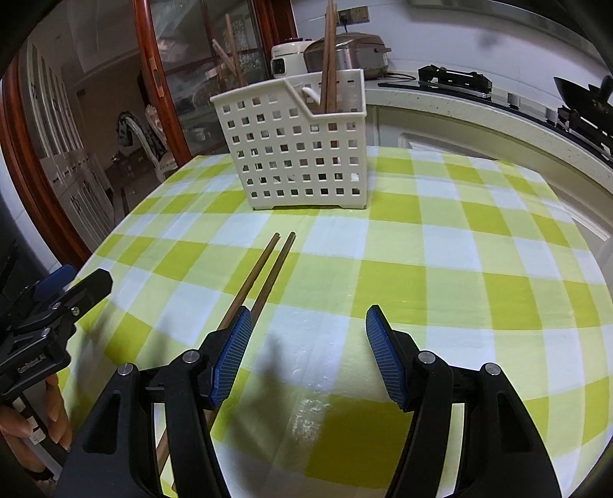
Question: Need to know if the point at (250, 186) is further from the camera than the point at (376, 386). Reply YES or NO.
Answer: YES

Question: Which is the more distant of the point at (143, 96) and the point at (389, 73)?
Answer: I think the point at (143, 96).

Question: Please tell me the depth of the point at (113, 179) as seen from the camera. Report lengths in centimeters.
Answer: About 360 centimetres from the camera.

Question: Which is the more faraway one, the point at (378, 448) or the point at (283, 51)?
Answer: The more distant is the point at (283, 51).

